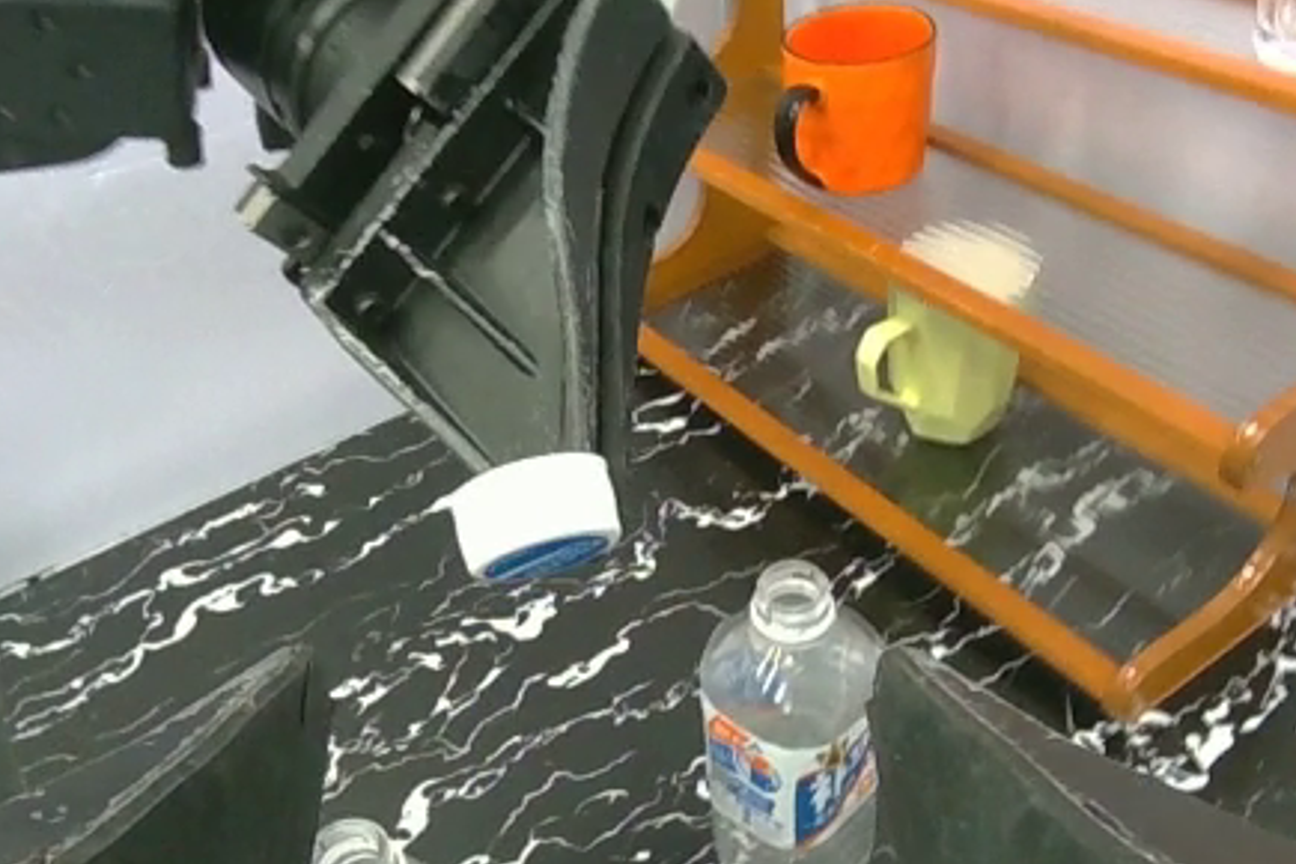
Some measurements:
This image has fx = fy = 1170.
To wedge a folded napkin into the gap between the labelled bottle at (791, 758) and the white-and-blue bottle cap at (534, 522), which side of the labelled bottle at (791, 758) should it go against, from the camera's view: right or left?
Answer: Left.
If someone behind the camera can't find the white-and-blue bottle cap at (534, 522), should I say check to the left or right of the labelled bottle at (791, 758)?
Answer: Left.
